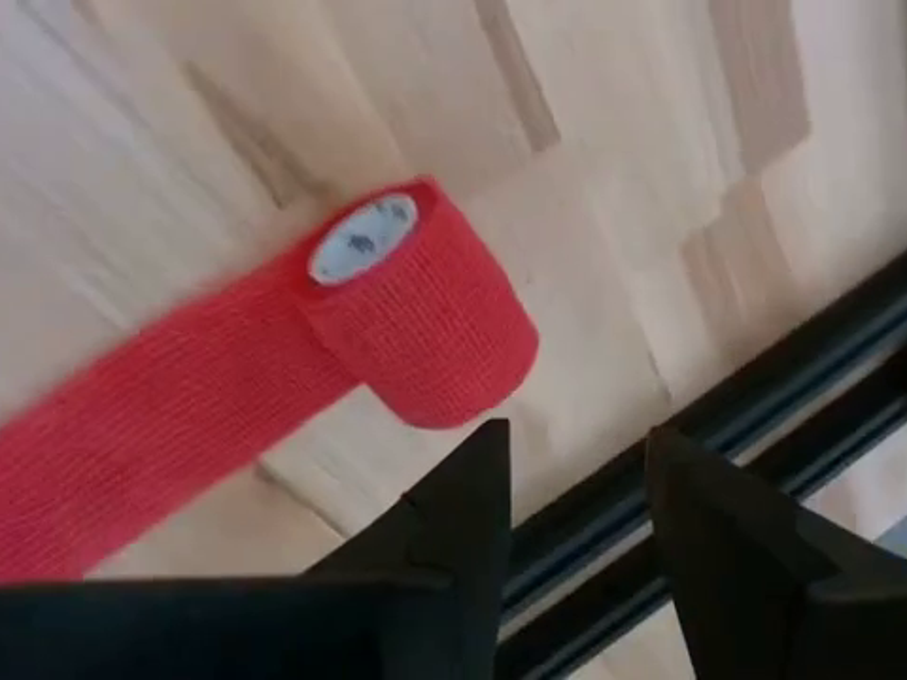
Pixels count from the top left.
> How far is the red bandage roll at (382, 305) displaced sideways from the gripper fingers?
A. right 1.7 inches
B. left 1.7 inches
B. left 1.7 inches
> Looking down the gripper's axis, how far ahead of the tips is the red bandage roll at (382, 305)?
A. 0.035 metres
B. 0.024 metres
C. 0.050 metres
A. 0.035 metres
